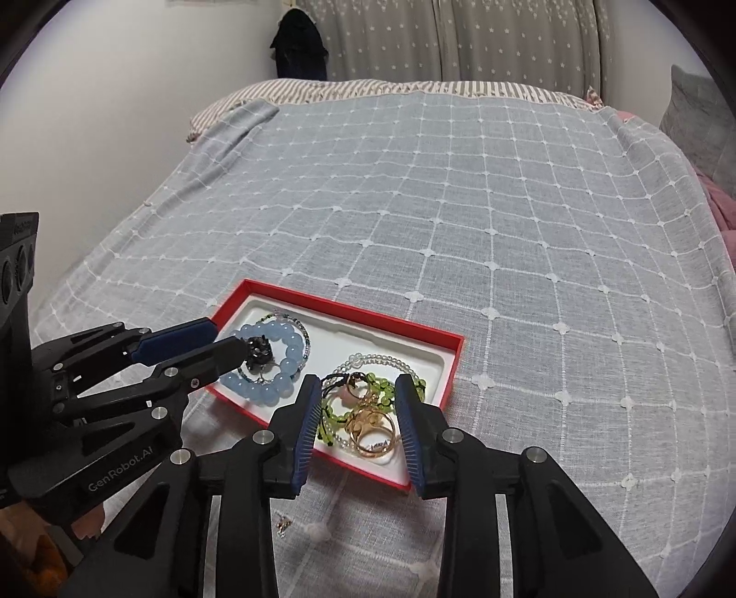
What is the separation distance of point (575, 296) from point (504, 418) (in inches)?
6.48

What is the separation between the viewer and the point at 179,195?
581 millimetres

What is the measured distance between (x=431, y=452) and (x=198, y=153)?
100.1cm

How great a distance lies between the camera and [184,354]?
12.2cm

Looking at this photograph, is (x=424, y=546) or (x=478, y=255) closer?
(x=424, y=546)

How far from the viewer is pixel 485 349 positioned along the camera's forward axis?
0.698 feet

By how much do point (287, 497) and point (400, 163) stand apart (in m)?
0.57

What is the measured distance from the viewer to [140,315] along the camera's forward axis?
1.001 ft

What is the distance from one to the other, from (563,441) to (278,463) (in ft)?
0.63

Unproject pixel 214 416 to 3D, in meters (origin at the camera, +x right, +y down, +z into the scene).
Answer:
(-0.123, 0.089, 0.203)

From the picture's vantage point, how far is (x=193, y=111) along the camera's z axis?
100.6 cm

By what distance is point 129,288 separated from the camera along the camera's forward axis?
1.184 ft

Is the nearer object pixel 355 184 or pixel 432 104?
pixel 355 184

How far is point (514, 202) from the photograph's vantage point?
0.37 meters

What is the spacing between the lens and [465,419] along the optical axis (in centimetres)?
17.7

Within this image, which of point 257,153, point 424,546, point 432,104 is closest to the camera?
point 424,546

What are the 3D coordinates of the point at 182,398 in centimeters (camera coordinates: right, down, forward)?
(-7.8, 3.9, 10.2)
